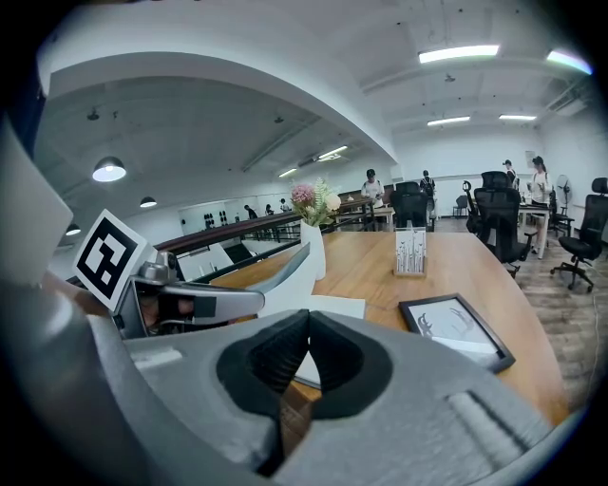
> Between the surface at (370, 228) and the surface at (326, 166), which is at greater depth?
surface at (326, 166)
> Between the surface at (264, 272) and the surface at (322, 145), which is at greater depth?
surface at (322, 145)
> Depth to the surface at (332, 125), please. Report lengths in centimetres. A rough figure will do. Digits only.
349
> Find the depth of the surface at (417, 146). Report lengths in centimetres. A rough figure will do. Digits only.
363
> Is the surface at (408, 141) less than 200 centimeters out from the lens?
no
